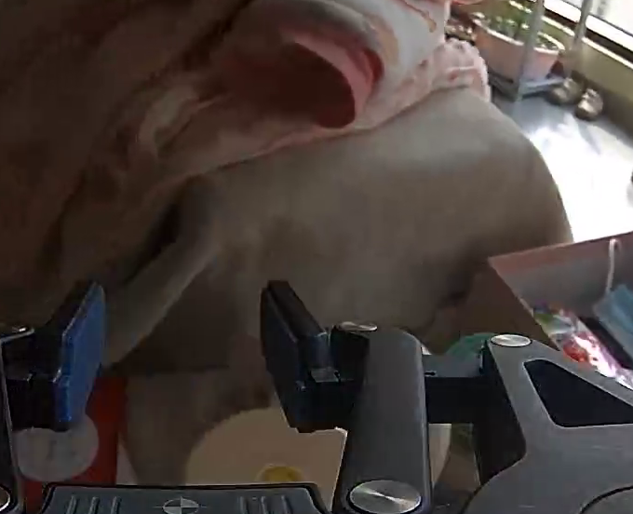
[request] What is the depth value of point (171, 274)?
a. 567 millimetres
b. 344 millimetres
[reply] b
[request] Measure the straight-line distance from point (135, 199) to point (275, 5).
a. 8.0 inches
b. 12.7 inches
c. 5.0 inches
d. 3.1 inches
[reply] c
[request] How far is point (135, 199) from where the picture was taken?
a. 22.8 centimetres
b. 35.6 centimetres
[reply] b
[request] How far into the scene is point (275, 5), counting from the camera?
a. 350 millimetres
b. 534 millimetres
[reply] a
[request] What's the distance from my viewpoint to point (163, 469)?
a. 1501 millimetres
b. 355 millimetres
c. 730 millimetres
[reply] b
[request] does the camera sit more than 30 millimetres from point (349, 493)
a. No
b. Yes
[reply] b
